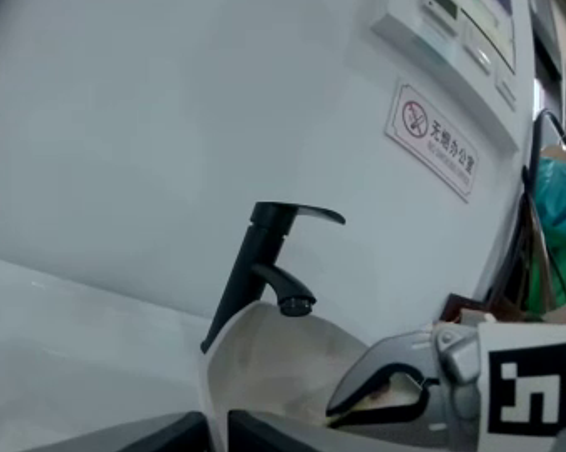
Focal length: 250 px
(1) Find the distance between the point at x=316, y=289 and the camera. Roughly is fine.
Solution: The depth is 40 centimeters.
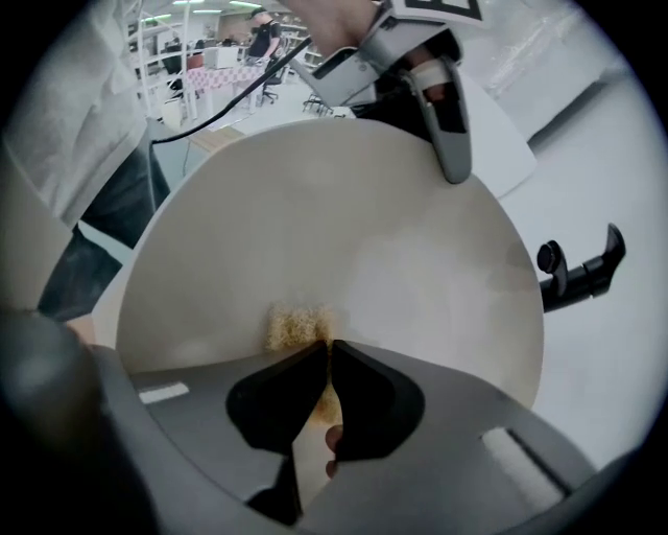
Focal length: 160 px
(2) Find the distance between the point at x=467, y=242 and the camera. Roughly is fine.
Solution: The depth is 14 centimeters.
